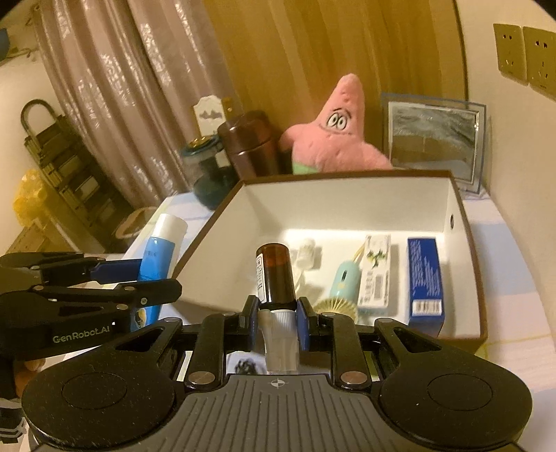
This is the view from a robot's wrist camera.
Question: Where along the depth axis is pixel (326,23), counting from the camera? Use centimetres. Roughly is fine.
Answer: Approx. 36 centimetres

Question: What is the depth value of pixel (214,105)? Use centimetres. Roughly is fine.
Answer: Approx. 100 centimetres

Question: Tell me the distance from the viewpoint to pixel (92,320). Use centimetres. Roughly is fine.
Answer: Approx. 10 centimetres

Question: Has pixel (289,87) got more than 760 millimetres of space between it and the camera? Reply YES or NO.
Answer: NO

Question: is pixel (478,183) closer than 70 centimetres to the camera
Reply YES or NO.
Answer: YES

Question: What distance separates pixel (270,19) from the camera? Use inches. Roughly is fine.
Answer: Approx. 15 inches

